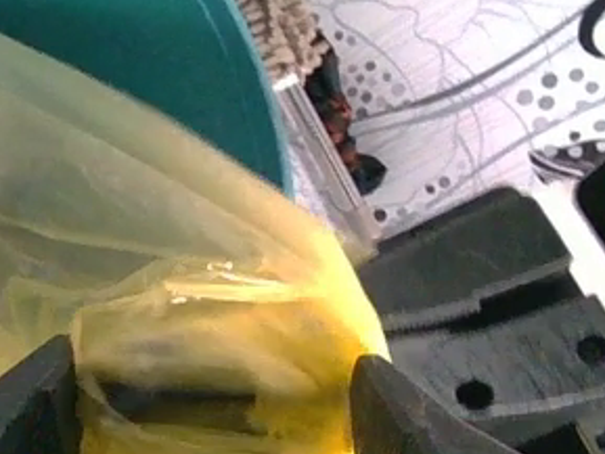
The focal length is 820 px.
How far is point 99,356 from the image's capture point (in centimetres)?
14.4

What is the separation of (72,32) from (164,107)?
4.8cm

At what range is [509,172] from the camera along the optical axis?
0.84 metres

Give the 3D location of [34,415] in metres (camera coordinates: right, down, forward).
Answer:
(-0.036, 0.026, 0.107)

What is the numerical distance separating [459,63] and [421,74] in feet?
0.13

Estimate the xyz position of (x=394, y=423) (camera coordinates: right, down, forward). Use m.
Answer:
(0.012, 0.027, 0.111)

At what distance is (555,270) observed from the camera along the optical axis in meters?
0.22

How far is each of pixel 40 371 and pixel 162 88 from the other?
0.23 m

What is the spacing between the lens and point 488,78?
0.82m

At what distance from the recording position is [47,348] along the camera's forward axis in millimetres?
135

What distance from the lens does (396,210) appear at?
3.012 ft

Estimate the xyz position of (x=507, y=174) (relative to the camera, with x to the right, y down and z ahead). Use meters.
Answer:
(0.203, -0.051, 0.840)

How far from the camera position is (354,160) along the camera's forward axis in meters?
0.89

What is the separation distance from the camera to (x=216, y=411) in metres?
0.15

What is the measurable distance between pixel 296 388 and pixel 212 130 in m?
0.21

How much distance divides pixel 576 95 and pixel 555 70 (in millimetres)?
30

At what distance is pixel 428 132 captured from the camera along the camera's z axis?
0.87 m
